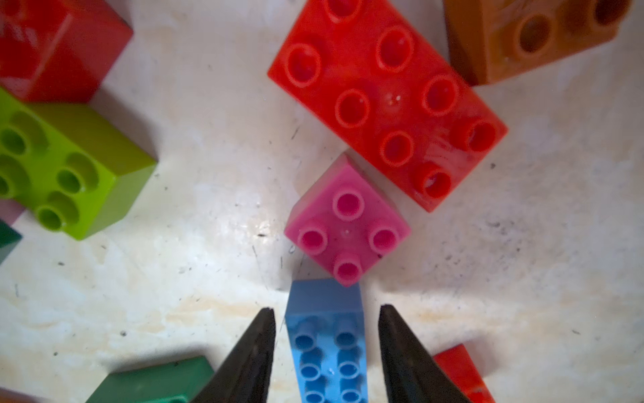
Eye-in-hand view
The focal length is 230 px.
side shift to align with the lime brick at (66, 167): 0.077 metres to the left.
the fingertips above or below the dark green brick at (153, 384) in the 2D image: Above.
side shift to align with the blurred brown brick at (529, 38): 0.052 metres to the right.
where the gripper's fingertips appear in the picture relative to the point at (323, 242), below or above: Below.
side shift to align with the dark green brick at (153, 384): 0.089 metres to the left.
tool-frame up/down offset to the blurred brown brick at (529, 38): 0.096 metres up.
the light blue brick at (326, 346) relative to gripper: 0.000 metres to the right, then 0.001 metres down, then 0.007 metres back.
